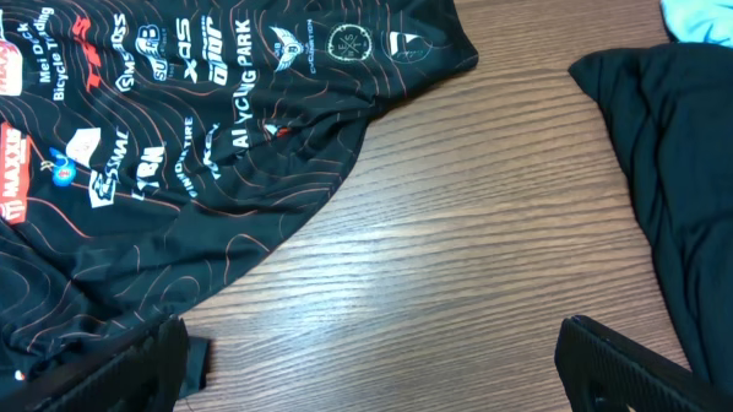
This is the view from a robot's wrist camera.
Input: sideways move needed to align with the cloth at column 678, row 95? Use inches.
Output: Right by 10in.
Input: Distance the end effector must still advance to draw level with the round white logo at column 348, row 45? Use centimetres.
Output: Approx. 31cm.
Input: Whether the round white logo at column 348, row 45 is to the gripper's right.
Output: No.
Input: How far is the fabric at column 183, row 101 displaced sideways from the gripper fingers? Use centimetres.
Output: Left by 17cm.
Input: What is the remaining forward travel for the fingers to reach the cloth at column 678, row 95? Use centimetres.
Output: Approx. 26cm.
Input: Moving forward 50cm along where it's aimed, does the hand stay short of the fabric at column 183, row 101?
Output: No.
